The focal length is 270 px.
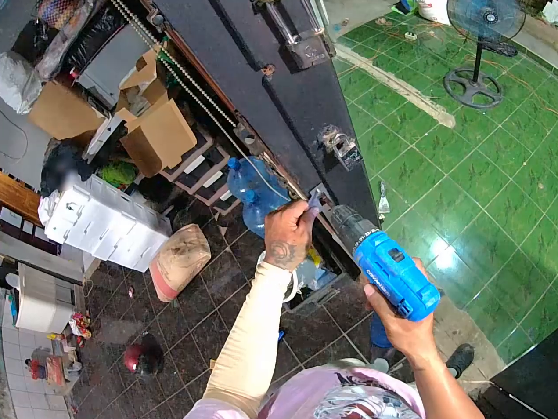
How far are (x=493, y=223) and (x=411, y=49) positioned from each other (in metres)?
1.68

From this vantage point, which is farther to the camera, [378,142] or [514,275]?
[378,142]

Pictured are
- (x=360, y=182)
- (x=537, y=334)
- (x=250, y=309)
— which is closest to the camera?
(x=250, y=309)

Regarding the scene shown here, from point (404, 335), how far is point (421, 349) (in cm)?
3.3

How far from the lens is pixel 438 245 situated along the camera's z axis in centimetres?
123.3

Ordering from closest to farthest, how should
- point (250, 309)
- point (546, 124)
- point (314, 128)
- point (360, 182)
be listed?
point (314, 128), point (250, 309), point (360, 182), point (546, 124)

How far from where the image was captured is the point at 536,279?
36.52 inches

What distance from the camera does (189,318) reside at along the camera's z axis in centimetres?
174.9

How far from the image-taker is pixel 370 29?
2.18 metres

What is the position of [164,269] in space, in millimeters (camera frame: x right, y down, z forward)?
(-815, 392, 1739)

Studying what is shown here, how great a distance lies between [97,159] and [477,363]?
2.55 m

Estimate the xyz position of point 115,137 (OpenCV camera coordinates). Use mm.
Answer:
(-1124, -486, 1542)

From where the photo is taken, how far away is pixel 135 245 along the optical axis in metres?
1.87

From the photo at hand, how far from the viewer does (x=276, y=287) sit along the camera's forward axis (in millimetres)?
390

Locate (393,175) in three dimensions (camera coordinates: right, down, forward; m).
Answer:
(0.681, -0.215, 1.522)

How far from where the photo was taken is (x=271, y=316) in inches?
15.22

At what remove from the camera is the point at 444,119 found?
1489mm

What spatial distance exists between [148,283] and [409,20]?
3528mm

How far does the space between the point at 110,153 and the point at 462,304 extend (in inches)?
92.04

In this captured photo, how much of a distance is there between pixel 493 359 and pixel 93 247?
2618 mm

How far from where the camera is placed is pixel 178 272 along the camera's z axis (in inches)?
67.92

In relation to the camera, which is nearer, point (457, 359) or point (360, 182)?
point (360, 182)

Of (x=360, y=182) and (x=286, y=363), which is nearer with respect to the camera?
(x=360, y=182)
